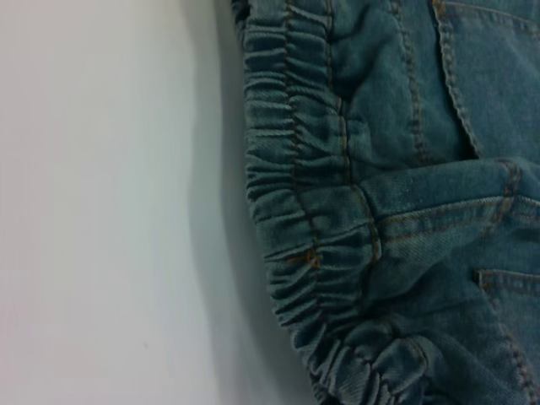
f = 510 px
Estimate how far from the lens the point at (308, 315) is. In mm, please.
216 mm

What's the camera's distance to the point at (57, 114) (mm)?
200 mm

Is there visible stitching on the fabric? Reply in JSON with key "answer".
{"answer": "yes"}

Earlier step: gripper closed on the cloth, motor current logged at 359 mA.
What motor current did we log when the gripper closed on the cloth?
The logged motor current was 359 mA.

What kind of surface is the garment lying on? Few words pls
Plain white surface

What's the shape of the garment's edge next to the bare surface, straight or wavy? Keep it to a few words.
Wavy, bunched-up curve

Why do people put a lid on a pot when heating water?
A lid traps heat and steam so the water boils faster.

